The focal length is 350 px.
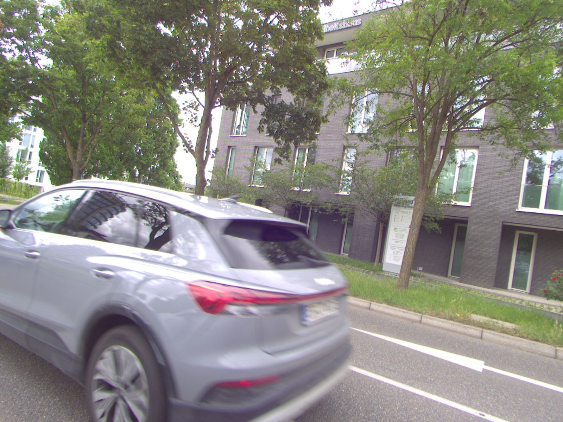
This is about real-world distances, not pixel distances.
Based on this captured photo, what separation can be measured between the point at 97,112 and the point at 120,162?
17527 millimetres

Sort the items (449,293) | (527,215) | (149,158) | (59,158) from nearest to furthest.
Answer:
(449,293) < (527,215) < (59,158) < (149,158)

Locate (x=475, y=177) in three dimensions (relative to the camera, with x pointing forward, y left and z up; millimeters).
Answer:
(15867, -9010, 1487)

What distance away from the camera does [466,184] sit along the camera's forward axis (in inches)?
635

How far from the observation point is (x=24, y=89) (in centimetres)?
1729

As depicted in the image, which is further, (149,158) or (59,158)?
(149,158)

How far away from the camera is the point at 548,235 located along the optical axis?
14.8m

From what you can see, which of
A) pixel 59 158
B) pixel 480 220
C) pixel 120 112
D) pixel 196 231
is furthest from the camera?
pixel 59 158

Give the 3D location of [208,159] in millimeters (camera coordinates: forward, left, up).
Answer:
(13355, 2765, 1876)

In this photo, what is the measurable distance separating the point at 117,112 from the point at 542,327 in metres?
18.0

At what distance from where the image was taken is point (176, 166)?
1550 inches

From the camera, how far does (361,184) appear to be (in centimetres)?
1544

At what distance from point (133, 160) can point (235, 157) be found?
14.0 metres

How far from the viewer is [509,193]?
14761 mm

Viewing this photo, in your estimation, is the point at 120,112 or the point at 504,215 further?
the point at 120,112

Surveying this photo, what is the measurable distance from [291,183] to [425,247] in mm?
7756

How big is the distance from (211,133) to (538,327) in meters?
11.6

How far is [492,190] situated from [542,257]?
11.8 feet

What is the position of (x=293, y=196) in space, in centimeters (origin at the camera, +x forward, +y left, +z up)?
(1641, -56, 65)

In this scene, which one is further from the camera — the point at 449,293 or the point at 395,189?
the point at 395,189

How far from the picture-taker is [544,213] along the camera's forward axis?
45.4ft

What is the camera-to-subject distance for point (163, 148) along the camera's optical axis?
34.8m

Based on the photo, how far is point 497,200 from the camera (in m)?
15.0
